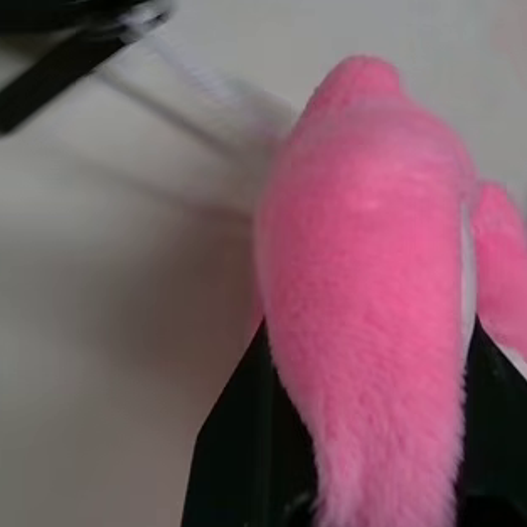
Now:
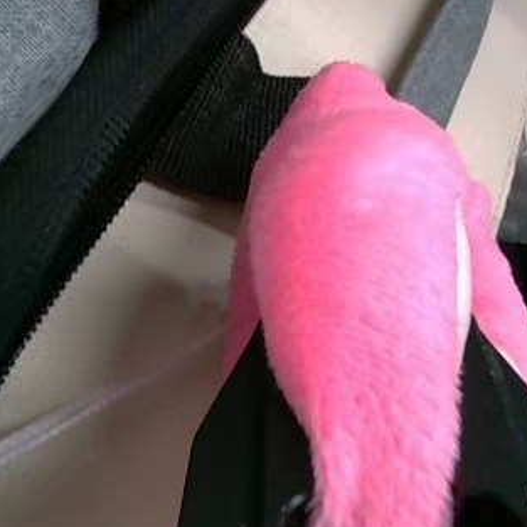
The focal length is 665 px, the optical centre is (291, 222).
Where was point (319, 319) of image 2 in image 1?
moved
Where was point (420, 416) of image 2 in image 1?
moved
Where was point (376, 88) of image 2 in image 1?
on the gripper
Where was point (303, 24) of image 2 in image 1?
out of view
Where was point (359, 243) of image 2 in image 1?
moved
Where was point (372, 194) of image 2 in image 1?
moved
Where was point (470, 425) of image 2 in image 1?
on the gripper
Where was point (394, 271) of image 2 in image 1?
moved
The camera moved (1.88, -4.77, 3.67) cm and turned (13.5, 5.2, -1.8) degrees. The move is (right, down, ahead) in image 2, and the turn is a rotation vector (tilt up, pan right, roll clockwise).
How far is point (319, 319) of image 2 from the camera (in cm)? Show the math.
In image 1: it moved, so can't triangulate
Depth by eye ≈ 6.1 cm
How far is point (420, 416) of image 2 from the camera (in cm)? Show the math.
In image 1: it moved, so can't triangulate
Depth by eye ≈ 5.8 cm
